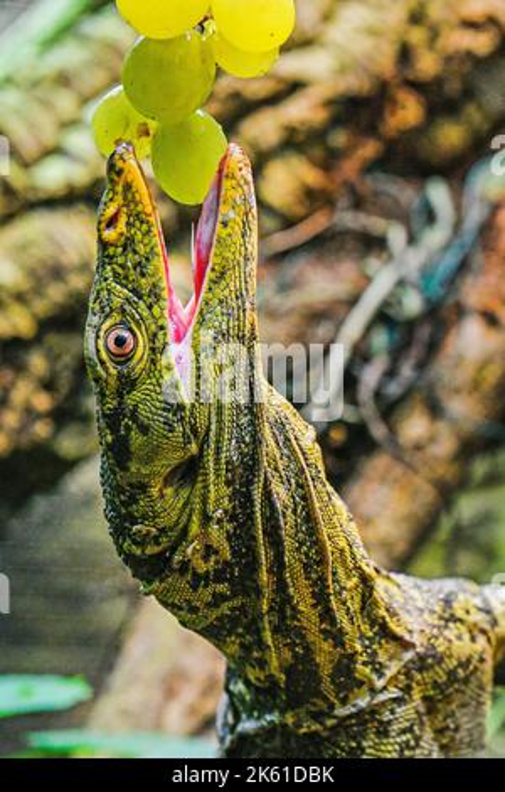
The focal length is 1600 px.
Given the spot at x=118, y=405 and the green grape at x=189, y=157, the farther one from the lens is the spot at x=118, y=405.
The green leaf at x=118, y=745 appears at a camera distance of 489 millimeters.
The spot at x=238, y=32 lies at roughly 328 millimeters from the camera.
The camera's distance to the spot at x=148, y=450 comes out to 416 millimeters.
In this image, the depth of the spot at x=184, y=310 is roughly 413 millimeters.
